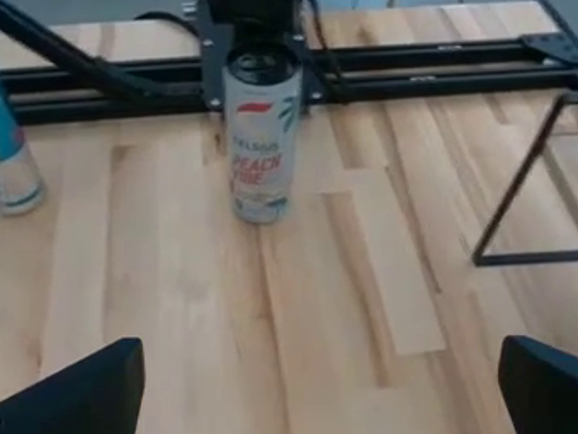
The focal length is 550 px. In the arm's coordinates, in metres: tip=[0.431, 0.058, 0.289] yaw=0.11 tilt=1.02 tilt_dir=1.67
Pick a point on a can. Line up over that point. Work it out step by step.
Can: pixel (264, 74)
Spot straight below the gripper: below the image
Offset right in the image ≈ -0.016 m
Offset up in the image ≈ 0.292 m
Image right, in the arm's axes = (cos(yaw), sin(yaw)) = (cos(0.11), sin(0.11)) = (0.994, 0.110)
Image up, in the arm's axes = (-sin(yaw), cos(yaw)) = (-0.110, 0.994)
Move = offset right × image right + offset up × image up = -0.016 × (0.994, 0.110) + 0.292 × (-0.110, 0.994) = (-0.048, 0.288) m
New position = tip + move = (0.431, 0.058) + (-0.048, 0.288) = (0.383, 0.346) m
Length of the move = √((-0.048)² + 0.288²) = 0.292 m
Lined up before moving (within 0.02 m)? 0.292 ≥ 0.02, so no
